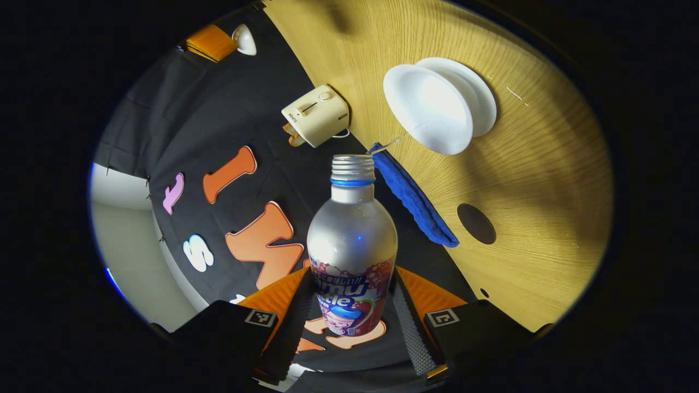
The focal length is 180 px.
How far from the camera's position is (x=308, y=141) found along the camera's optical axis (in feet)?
1.557

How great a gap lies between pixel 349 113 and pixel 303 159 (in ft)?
0.850

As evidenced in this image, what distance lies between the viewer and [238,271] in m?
0.574

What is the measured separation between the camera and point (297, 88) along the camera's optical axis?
0.482m

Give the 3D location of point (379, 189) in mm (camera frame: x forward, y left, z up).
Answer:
(586, -105, 40)

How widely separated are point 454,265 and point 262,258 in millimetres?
715

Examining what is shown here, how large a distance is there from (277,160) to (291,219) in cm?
26.3

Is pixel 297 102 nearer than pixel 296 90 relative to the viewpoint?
Yes

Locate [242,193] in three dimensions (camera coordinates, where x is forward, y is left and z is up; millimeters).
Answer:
(610, 427, 30)

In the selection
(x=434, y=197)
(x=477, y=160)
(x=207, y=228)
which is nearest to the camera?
(x=477, y=160)

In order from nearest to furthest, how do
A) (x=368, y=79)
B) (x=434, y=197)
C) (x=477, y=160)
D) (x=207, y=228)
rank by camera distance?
(x=477, y=160) < (x=368, y=79) < (x=434, y=197) < (x=207, y=228)

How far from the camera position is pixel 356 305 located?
0.341ft

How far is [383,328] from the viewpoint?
1.641 ft

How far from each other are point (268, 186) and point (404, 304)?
630mm

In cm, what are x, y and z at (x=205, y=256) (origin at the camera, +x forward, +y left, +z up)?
(59.5, 70.6, -31.3)

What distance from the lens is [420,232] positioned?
1.805 feet

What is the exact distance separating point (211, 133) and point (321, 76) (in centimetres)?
49.1

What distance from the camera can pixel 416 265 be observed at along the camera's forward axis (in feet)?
1.736

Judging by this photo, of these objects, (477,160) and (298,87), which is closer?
(477,160)

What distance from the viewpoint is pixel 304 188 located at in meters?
0.592

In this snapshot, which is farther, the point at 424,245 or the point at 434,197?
the point at 424,245

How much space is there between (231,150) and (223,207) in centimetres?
27.6

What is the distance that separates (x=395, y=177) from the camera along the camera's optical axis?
424 millimetres
